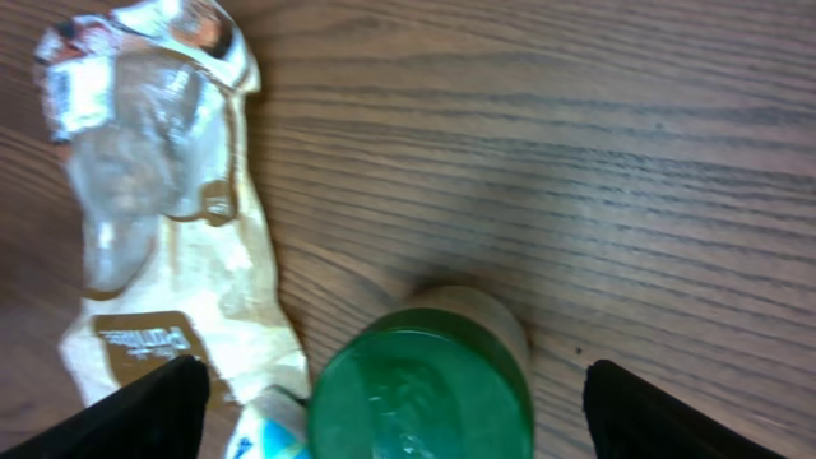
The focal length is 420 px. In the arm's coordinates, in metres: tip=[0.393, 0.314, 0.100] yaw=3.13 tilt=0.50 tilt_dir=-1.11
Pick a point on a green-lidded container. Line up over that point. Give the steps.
Green-lidded container: pixel (421, 397)
Spot straight below the gripper: (416, 361)
Gap right in the image ≈ 0.002 m
Gap up in the image ≈ -0.009 m
Image right, in the arm's axes = (cos(yaw), sin(yaw)) = (cos(3.13), sin(3.13)) = (-1.000, 0.012)
Image up, in the arm's axes = (-sin(yaw), cos(yaw)) = (-0.012, -1.000)
Move = gap right × image right + gap up × image up = 0.002 × (-1.000, 0.012) + (-0.009) × (-0.012, -1.000) = (-0.002, 0.009) m
New position = tip + move = (0.393, 0.314) + (-0.002, 0.009) = (0.391, 0.323) m
Length of the move = √((-0.002)² + 0.009²) = 0.009 m
Lined up already (within 0.02 m)? 0.009 < 0.02, so yes
